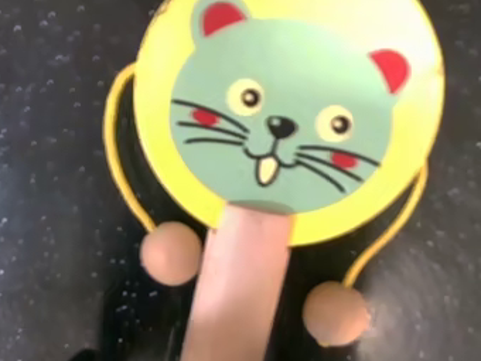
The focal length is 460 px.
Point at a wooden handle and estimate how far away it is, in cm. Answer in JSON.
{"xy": [222, 327], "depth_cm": 7.7}
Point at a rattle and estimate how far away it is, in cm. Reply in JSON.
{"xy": [286, 99], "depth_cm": 7.1}
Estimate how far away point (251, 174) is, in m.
0.075
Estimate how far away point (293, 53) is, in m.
0.069
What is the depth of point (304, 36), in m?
0.068
